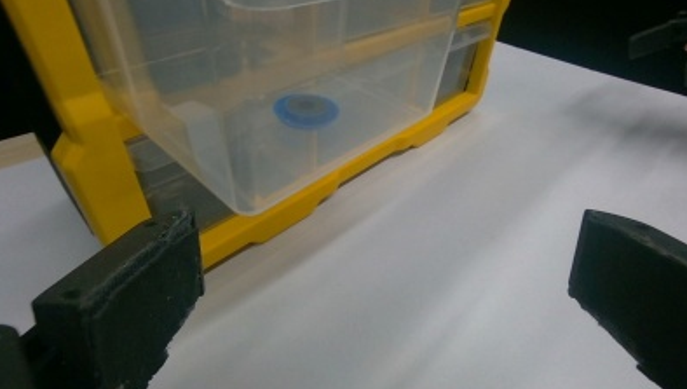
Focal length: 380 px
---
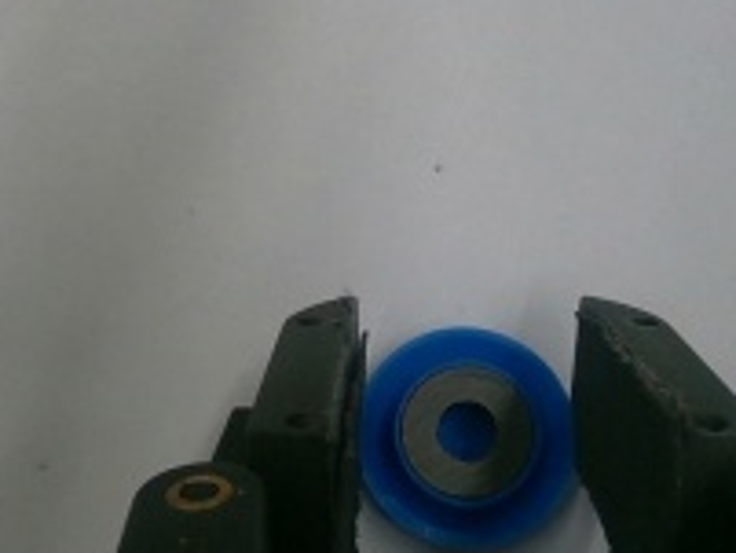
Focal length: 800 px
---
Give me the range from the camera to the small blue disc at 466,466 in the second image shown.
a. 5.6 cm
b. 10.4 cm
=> b
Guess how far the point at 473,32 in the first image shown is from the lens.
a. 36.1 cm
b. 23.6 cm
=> a
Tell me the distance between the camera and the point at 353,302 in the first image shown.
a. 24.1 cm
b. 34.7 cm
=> a
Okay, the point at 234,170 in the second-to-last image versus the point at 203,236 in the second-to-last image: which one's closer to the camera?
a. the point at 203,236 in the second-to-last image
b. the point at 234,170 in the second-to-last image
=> b
